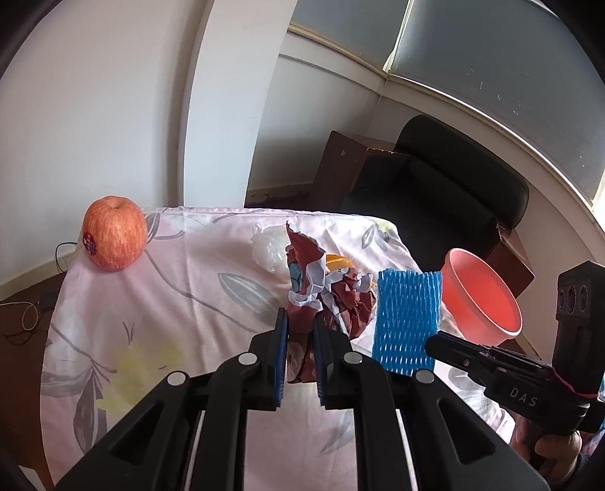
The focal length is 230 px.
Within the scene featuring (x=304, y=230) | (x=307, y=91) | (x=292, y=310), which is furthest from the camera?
(x=307, y=91)

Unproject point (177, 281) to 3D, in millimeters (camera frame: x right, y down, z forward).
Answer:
(-133, 27, 225)

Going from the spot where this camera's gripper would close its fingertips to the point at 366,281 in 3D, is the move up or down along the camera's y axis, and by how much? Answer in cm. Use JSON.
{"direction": "up", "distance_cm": 1.9}

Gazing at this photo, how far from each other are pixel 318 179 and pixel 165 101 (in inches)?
26.87

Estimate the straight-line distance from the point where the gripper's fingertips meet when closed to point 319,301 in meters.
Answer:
0.018

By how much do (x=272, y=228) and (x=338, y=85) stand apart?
125.5 centimetres

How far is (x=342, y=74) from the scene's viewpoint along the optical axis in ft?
3.212

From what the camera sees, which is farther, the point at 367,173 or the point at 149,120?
the point at 367,173

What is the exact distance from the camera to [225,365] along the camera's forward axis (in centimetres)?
7.4

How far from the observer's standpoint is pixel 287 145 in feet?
3.862

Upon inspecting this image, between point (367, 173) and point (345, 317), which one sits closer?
point (345, 317)

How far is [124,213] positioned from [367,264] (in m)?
0.320

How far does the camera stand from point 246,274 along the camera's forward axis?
10.37 inches

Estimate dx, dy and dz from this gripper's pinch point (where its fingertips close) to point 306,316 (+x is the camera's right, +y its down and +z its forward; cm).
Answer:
(0.3, -0.4, -1.5)

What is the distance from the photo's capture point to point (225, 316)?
21.6 centimetres

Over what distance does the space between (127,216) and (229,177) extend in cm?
68.5

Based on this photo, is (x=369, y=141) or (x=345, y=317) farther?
(x=369, y=141)

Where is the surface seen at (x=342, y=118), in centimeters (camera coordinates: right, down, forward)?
(25.9, -86.4, 126.4)

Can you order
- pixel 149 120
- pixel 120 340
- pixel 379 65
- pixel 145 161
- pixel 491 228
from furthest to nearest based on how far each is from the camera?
pixel 379 65
pixel 491 228
pixel 145 161
pixel 149 120
pixel 120 340

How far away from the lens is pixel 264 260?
248 mm

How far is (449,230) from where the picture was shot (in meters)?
0.938

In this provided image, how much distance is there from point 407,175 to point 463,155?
34.0 centimetres

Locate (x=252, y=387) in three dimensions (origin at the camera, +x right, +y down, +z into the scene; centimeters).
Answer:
(-1.6, 4.5, 6.9)

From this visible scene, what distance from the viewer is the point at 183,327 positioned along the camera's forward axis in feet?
0.628

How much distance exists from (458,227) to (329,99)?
0.970 m

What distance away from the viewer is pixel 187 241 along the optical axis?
27.1 centimetres

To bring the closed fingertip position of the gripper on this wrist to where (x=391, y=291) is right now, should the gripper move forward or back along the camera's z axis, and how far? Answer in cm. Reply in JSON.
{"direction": "forward", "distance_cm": 4.9}
